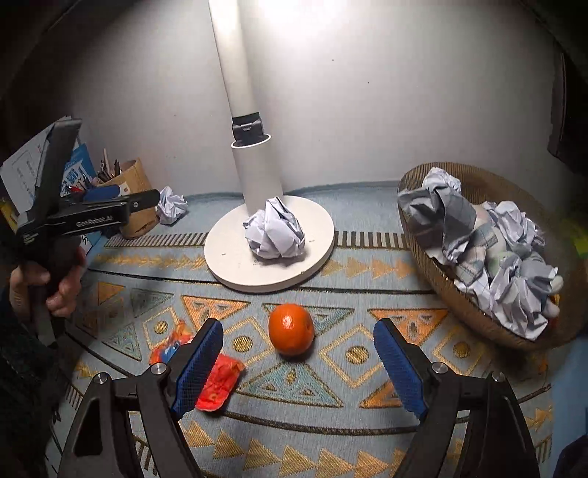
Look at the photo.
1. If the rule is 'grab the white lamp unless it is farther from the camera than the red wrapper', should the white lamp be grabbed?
No
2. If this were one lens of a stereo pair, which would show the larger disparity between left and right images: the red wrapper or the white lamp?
The red wrapper
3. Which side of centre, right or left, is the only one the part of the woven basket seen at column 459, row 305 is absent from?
Left
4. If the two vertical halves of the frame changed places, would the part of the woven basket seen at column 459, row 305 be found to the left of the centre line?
Yes
